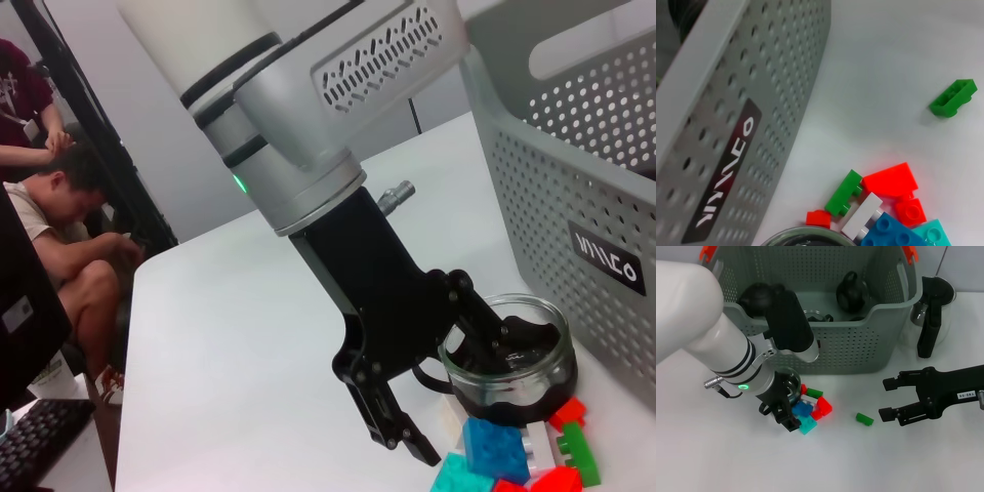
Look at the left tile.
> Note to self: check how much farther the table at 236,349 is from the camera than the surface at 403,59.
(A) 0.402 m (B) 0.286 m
B
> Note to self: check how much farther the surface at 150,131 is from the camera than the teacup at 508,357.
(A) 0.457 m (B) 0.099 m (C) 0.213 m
A
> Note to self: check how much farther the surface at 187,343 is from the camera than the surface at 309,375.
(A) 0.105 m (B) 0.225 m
A
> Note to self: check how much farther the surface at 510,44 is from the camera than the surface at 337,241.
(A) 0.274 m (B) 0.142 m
B
